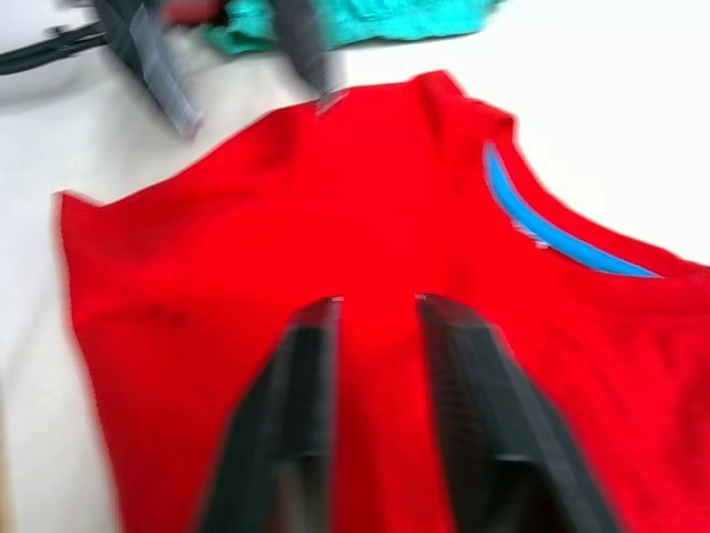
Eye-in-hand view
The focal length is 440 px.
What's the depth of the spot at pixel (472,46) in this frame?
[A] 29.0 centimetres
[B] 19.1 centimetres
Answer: A
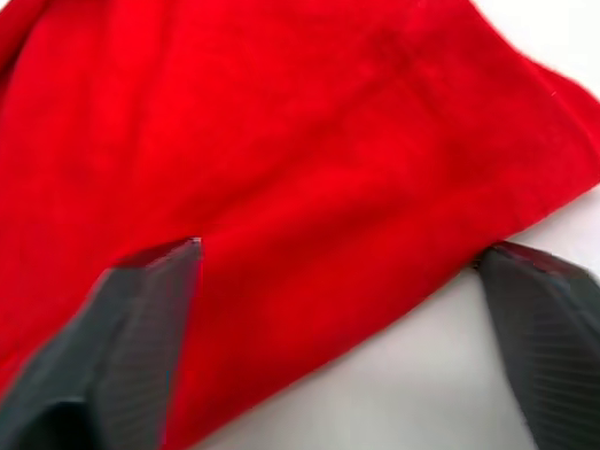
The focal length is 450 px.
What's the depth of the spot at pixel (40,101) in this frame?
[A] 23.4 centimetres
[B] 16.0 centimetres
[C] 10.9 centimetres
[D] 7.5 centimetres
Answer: B
